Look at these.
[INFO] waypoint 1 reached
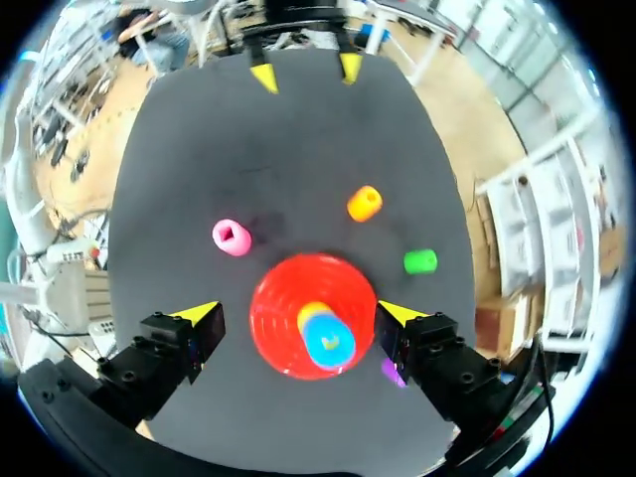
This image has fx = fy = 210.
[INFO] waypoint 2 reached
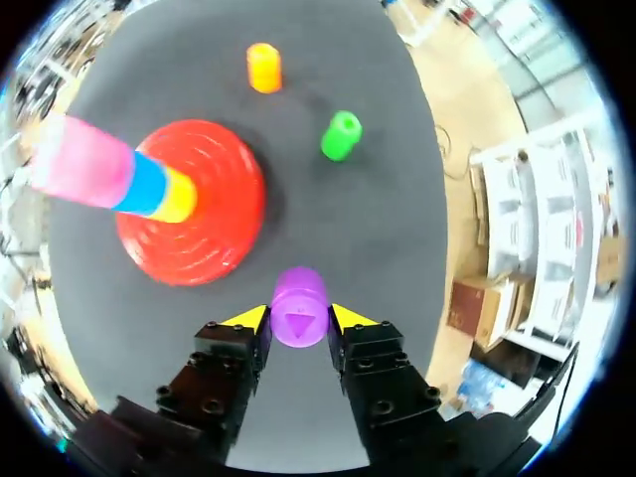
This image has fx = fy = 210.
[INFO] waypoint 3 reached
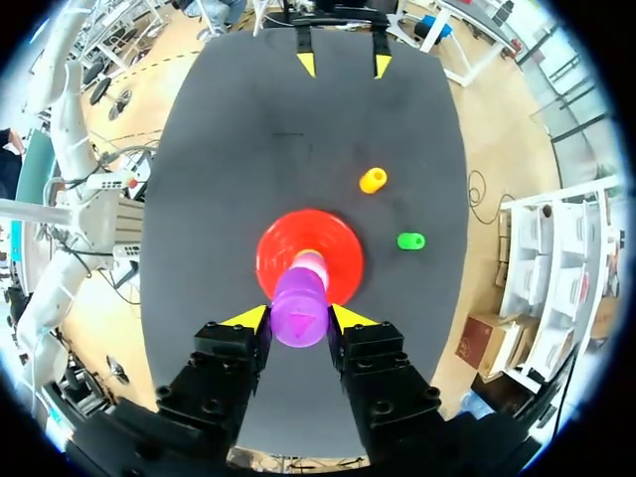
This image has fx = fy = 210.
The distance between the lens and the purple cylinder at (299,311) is 101 mm.
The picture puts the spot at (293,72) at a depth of 350 mm.
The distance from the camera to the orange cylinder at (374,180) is 292 mm.
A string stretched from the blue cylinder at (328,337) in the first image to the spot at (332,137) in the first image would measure 296 mm.
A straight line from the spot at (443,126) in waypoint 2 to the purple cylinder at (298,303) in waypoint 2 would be 1501 mm long.
